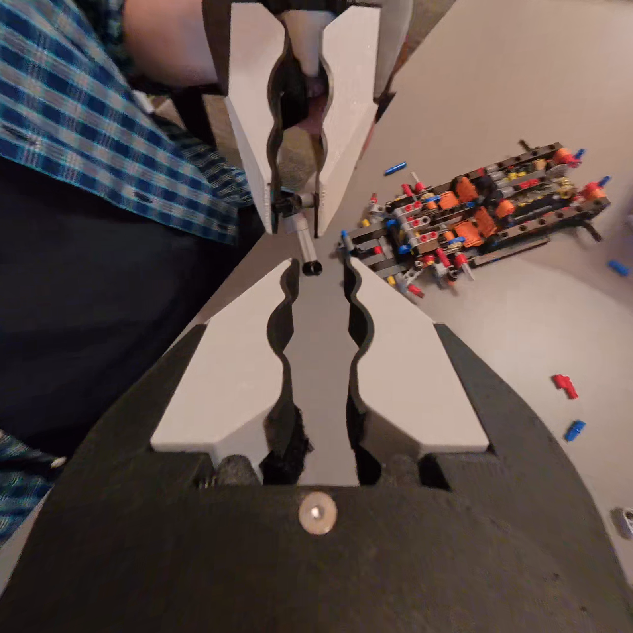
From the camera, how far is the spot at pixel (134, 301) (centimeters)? Around 27.0 centimeters.
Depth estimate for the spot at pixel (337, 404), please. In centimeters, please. Its depth is about 26.0 centimeters.
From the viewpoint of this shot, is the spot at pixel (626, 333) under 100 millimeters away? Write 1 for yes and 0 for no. 0
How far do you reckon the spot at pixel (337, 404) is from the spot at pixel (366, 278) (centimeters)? ~16.7 centimeters
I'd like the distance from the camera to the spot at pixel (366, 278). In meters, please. Maybe 0.114 meters.
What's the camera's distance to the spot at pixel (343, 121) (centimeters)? About 13.7 centimeters.
